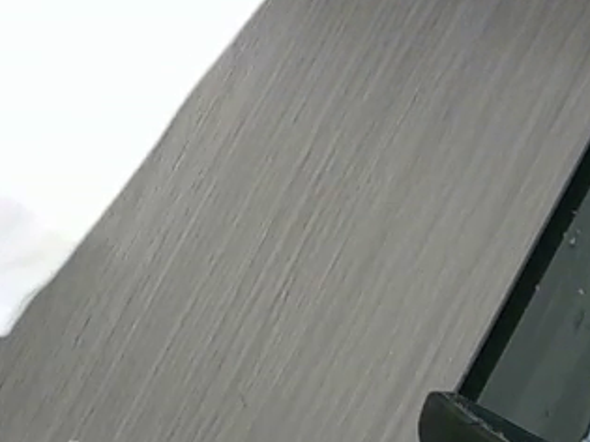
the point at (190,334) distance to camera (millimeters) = 267
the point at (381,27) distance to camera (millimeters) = 300
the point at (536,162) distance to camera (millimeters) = 373
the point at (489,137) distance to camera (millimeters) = 349
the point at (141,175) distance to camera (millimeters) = 245
